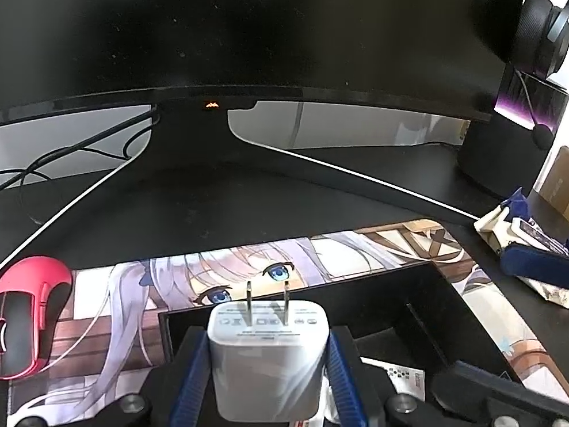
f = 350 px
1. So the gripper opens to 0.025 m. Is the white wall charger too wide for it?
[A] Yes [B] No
[A] Yes
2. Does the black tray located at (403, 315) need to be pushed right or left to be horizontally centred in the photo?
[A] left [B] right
[A] left
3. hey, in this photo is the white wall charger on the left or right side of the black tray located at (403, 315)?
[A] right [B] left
[B] left
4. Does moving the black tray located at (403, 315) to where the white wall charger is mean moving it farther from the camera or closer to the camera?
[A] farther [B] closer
[B] closer
